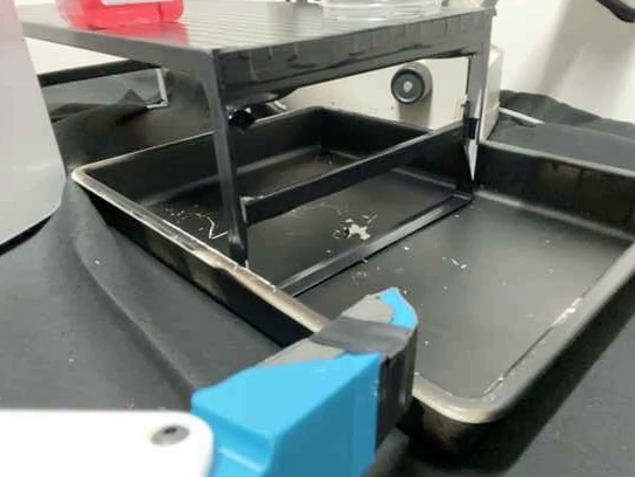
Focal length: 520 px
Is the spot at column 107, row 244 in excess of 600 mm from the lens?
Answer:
No
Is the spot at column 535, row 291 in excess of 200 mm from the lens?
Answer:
Yes
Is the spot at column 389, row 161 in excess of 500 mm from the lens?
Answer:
No
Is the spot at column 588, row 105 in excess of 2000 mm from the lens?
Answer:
No
